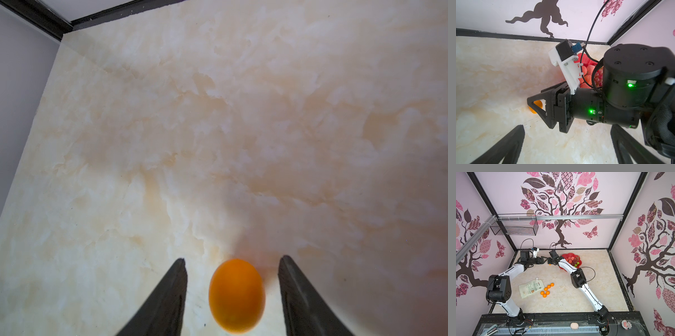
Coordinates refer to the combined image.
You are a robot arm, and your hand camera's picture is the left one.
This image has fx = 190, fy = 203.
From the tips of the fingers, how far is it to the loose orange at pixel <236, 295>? It's 17 mm.
